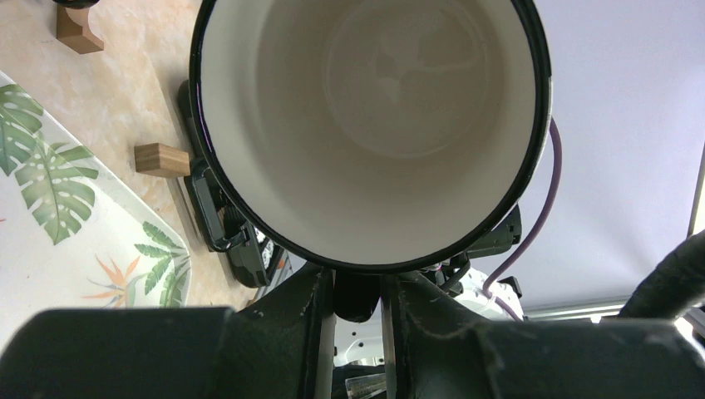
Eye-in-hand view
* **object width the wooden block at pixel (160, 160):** 1.5 inches
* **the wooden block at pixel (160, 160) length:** 2.4 inches
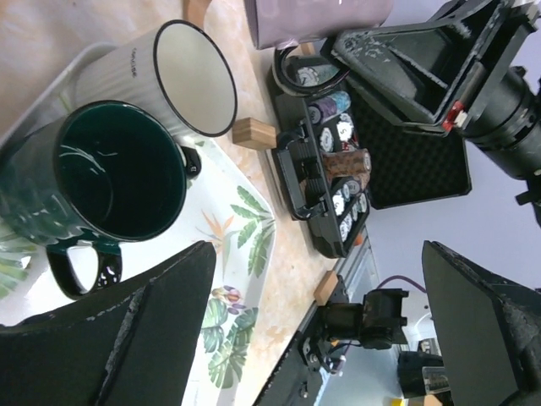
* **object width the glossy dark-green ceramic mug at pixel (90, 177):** 4.3 inches
